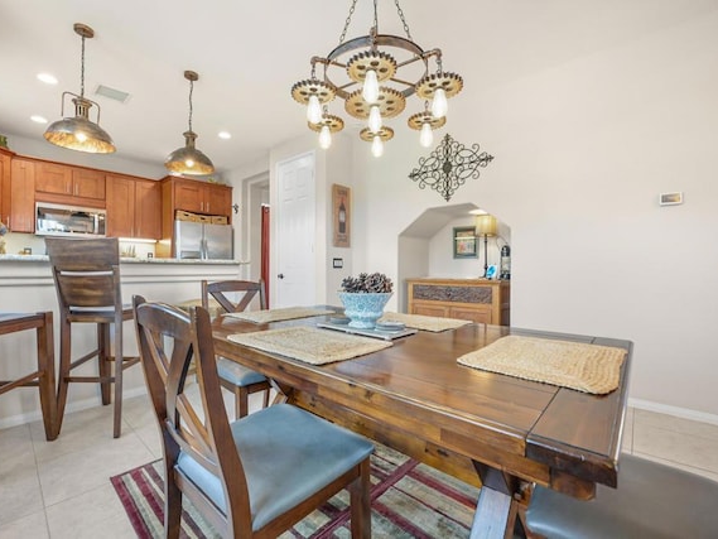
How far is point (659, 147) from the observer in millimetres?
2373

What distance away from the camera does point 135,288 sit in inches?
94.7

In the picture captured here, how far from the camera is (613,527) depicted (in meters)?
0.69

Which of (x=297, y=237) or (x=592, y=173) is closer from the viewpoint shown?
(x=592, y=173)

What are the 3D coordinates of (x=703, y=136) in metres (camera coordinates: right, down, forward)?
(2.17, -0.84, 2.24)

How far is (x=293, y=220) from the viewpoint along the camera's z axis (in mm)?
4208

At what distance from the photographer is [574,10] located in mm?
2160

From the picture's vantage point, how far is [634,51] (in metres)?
2.45

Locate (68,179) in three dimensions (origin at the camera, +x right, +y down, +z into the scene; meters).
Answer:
(-3.79, -1.17, 4.28)

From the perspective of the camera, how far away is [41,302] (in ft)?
6.54

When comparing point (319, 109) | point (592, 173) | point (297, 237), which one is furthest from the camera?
point (297, 237)

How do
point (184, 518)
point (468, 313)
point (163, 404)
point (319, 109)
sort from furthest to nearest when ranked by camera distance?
point (468, 313) > point (319, 109) > point (184, 518) > point (163, 404)

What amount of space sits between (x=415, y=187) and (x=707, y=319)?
2.42m

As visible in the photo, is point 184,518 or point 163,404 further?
point 184,518

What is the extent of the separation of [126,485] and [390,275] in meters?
2.87

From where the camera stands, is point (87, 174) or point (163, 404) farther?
point (87, 174)

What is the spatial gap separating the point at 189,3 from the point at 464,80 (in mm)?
2098

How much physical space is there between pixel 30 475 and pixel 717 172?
4063mm

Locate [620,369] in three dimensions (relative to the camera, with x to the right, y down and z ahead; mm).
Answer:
(654, 251, 883)

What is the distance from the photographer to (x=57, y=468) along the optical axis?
1518mm

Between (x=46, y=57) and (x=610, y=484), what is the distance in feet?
13.0

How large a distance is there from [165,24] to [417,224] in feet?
8.76

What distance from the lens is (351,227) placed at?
4136 millimetres
